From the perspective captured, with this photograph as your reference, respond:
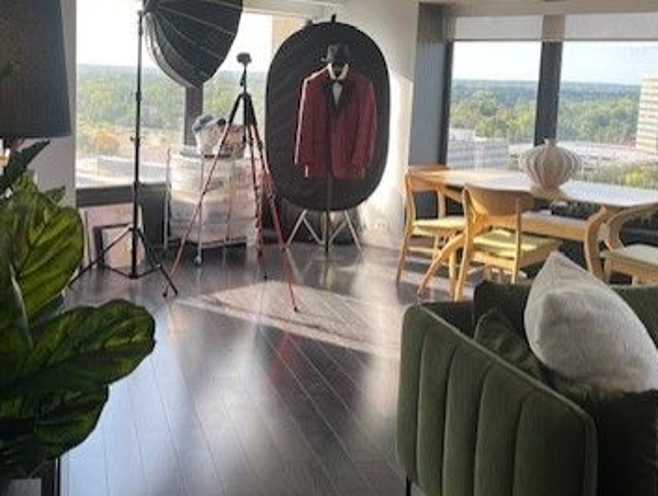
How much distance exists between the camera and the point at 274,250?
6693 millimetres

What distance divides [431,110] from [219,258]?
6.83 ft

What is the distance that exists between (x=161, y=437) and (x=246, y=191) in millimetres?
3244

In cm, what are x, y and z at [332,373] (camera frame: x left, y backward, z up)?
(-1, -413, -59)

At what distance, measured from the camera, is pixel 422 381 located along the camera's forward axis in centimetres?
260

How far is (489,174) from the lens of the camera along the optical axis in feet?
19.0

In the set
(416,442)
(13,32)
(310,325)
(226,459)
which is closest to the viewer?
(13,32)

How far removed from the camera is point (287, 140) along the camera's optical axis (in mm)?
6465

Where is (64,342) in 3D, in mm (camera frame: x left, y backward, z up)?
(325, -1055, -115)

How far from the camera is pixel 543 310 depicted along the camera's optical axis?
2.23 metres

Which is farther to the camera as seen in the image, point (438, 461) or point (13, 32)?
point (438, 461)

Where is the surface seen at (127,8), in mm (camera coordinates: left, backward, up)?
(1377, -5741, 1637)

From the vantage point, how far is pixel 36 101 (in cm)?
191

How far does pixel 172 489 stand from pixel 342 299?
2579 mm

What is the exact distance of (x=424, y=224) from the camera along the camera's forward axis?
572cm

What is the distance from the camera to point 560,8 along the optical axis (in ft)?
19.8

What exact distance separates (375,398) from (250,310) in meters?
1.38

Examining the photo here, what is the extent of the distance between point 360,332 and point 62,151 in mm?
2074

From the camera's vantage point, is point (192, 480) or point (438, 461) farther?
point (192, 480)

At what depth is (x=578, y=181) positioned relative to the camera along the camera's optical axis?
18.9ft

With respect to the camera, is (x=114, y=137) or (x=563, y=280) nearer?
(x=563, y=280)

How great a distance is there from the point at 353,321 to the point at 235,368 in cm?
105

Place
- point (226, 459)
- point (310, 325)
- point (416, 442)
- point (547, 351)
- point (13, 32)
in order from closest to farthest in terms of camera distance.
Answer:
point (13, 32)
point (547, 351)
point (416, 442)
point (226, 459)
point (310, 325)
